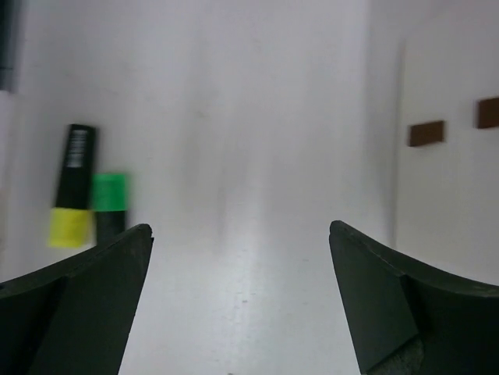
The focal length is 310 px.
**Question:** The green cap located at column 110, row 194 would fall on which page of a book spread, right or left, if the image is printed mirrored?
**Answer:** Right

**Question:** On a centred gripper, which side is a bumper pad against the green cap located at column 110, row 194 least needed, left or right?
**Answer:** Right

